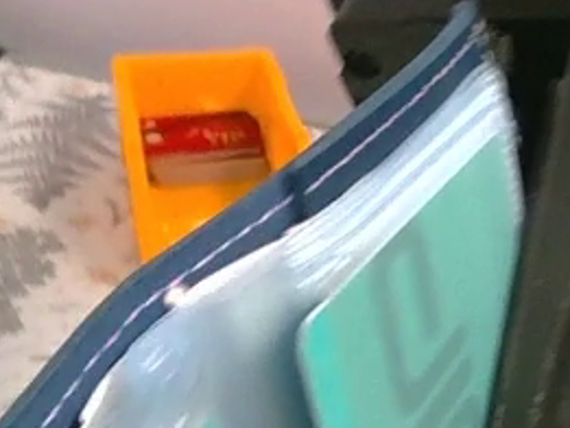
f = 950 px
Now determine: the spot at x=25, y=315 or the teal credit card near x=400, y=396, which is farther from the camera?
the spot at x=25, y=315
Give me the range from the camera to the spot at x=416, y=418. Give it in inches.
4.7 in
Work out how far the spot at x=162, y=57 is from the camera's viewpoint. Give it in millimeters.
773 mm
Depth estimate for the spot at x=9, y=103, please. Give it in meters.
0.853 m
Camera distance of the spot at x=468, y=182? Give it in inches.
5.1 in
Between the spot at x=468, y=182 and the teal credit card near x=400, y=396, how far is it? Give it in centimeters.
3.1 cm
